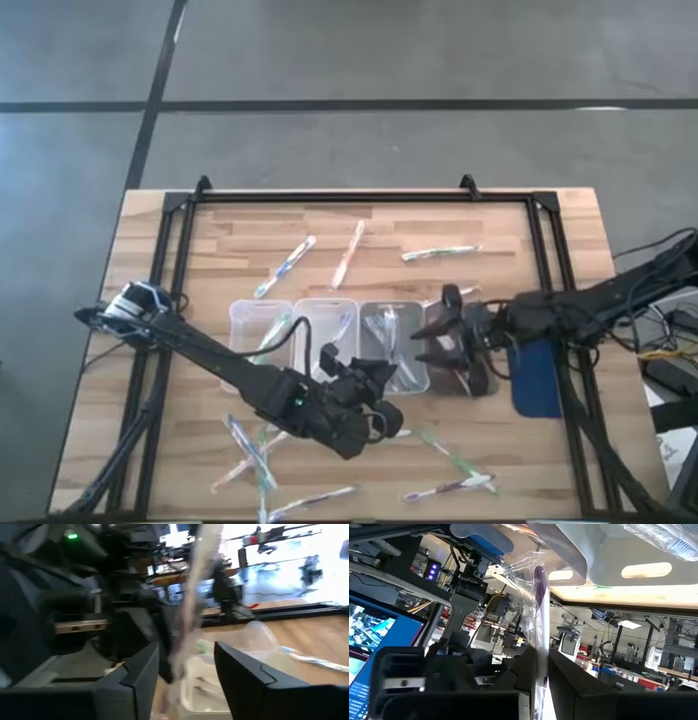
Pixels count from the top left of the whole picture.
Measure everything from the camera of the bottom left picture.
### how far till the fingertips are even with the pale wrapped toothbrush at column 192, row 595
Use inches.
About 1.2 in, forward only.

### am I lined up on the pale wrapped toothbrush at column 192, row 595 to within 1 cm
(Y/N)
N

